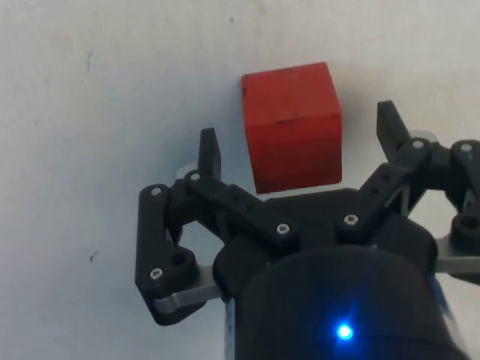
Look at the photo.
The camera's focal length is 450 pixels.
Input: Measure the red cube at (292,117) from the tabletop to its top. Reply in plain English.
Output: In this pose, the height of the red cube at (292,117) is 51 mm.
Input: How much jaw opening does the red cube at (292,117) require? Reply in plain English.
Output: To grasp the red cube at (292,117), the gripper must open about 48 mm.
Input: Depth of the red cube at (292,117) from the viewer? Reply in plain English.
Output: From the lens, the red cube at (292,117) is about 227 mm away.
